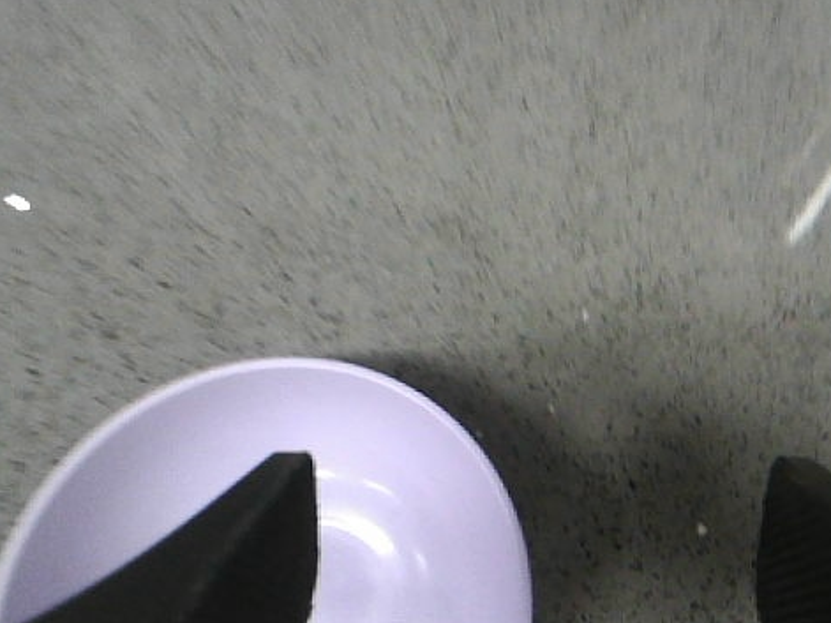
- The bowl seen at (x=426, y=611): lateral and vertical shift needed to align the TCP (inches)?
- 1.4 inches to the left and 4.3 inches down, then it's aligned.
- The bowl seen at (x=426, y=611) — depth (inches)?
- That's 10.3 inches.
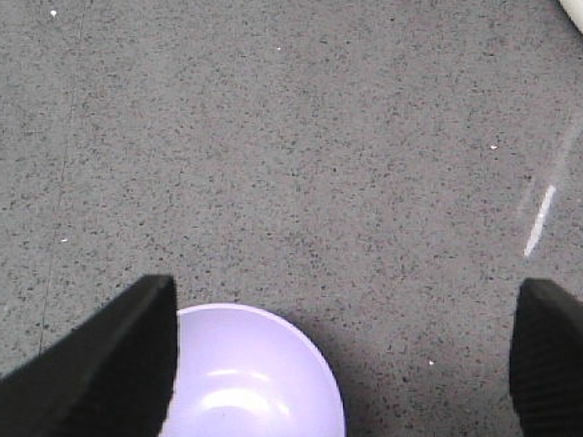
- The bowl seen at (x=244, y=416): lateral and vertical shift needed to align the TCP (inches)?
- 2.2 inches to the left and 7.7 inches down, then it's aligned.
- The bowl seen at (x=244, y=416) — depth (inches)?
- That's 14.6 inches.
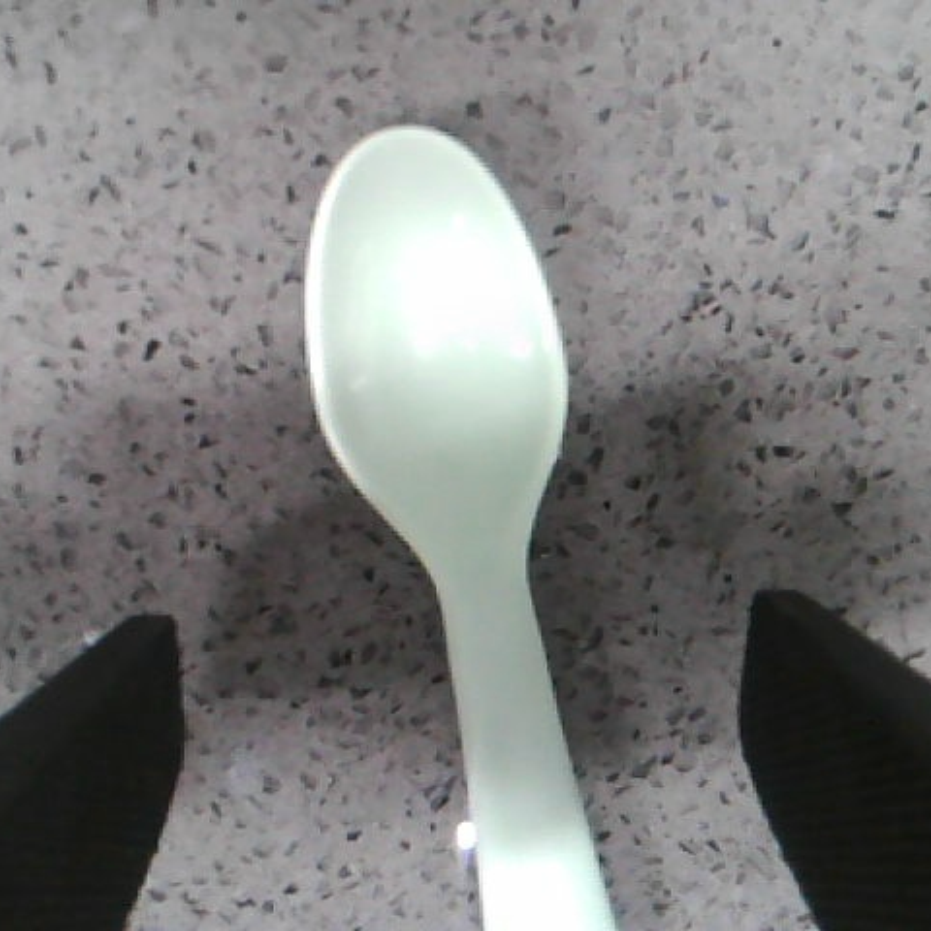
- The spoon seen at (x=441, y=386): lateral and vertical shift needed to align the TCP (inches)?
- 0.1 inches to the left and 1.2 inches up, then it's aligned.
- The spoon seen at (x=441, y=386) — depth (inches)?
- That's 5.1 inches.
